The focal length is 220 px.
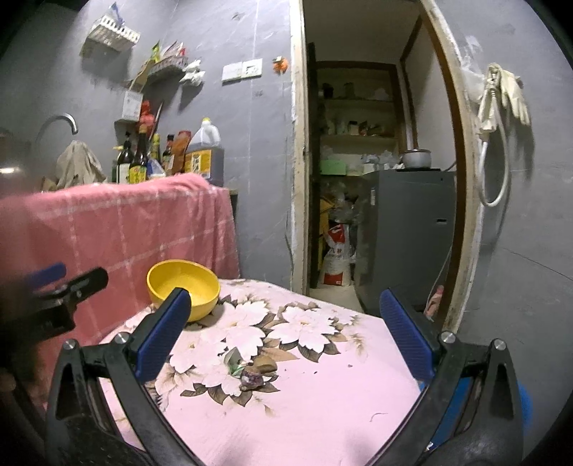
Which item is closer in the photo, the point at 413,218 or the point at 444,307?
the point at 444,307

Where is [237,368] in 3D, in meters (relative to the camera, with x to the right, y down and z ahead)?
(-0.063, 0.197, 0.259)

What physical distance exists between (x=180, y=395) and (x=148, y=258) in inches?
10.81

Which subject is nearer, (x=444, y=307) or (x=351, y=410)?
(x=351, y=410)

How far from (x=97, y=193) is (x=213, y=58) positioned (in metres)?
0.847

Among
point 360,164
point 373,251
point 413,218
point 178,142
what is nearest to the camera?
point 178,142

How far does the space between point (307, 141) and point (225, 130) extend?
1.053 ft

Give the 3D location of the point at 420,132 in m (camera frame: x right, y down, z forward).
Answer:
(1.126, -0.777, 1.418)

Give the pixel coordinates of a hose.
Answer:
[506,149]

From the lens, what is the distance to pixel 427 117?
123.3cm

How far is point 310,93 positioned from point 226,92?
0.359 m

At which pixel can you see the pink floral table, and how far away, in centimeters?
[322,405], 19.5 centimeters

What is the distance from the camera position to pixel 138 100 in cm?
70.6

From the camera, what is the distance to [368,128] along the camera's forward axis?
5.884ft

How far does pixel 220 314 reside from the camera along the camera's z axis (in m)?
0.378

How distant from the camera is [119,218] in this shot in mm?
304

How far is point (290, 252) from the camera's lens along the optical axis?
79.8 centimetres

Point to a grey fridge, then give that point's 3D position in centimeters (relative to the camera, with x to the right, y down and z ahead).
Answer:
(405, 229), at (63.8, 1.0, 101.8)

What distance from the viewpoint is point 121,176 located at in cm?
65.7

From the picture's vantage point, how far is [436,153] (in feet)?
3.847
